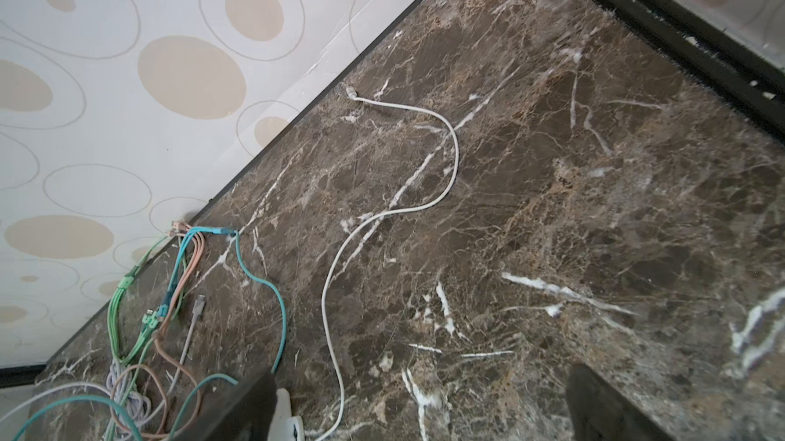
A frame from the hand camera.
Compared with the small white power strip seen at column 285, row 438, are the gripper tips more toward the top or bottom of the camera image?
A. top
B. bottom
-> A
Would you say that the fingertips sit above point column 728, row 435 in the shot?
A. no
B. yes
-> B
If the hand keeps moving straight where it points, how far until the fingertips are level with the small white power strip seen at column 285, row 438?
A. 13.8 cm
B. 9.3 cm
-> B
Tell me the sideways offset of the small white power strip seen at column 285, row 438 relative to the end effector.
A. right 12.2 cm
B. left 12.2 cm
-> B
